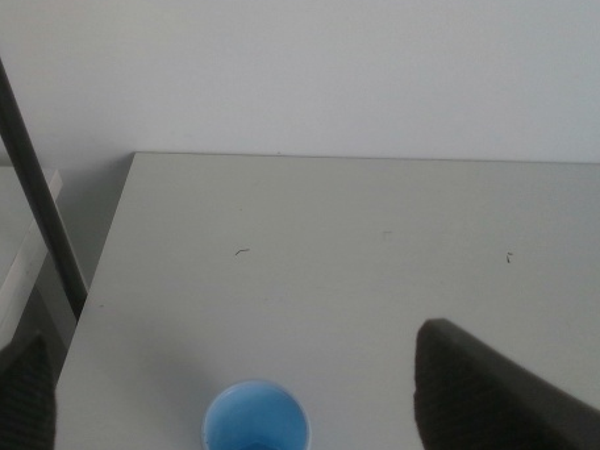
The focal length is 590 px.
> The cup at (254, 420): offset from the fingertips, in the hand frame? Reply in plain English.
My fingers reach the cup at (254, 420) once I move 0.019 m right, 0.221 m down and 0.242 m forward.
